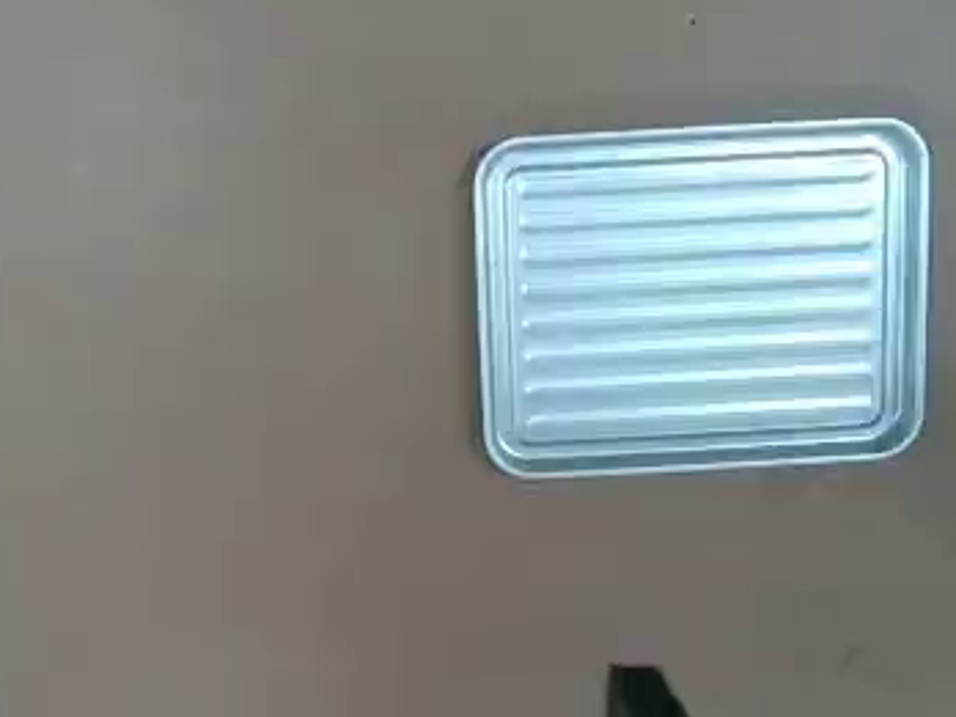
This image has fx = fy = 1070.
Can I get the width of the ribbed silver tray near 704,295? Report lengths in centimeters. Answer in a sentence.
Measured across, the ribbed silver tray near 704,295 comes to 26.0 centimeters.

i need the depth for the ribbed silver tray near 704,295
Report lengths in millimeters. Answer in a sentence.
Looking through the camera, the ribbed silver tray near 704,295 is about 620 millimeters away.

